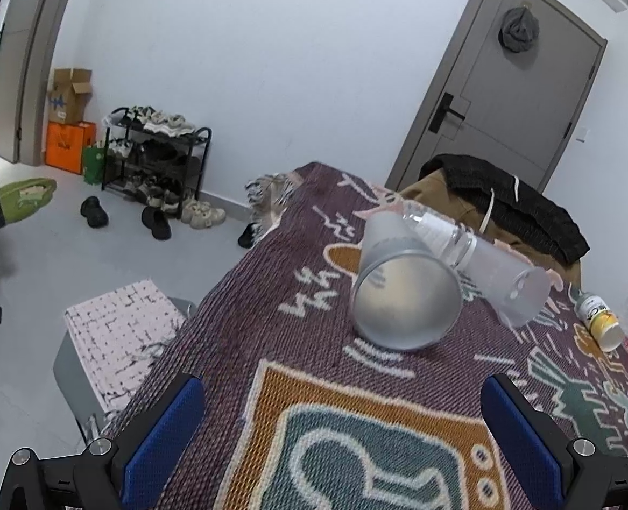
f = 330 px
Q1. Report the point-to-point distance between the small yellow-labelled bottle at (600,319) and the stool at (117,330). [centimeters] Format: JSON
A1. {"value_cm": 89}

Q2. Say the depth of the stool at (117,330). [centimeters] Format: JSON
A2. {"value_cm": 53}

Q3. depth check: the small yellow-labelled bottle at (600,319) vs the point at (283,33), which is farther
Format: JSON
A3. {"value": "point at (283,33)"}

